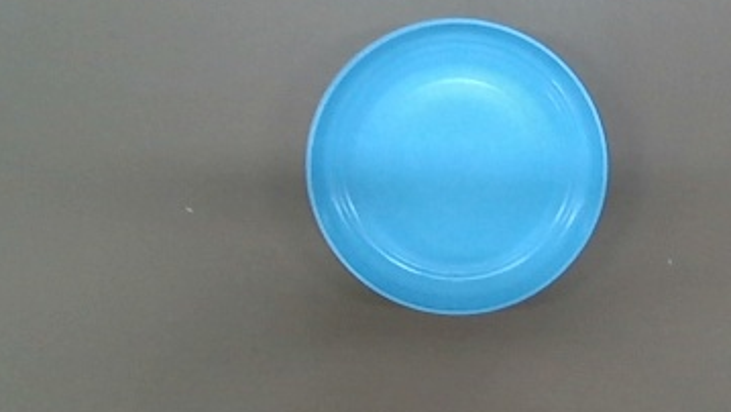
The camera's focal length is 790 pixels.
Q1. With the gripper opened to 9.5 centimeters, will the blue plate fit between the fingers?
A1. No.

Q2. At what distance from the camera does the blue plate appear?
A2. 53.8 centimeters.

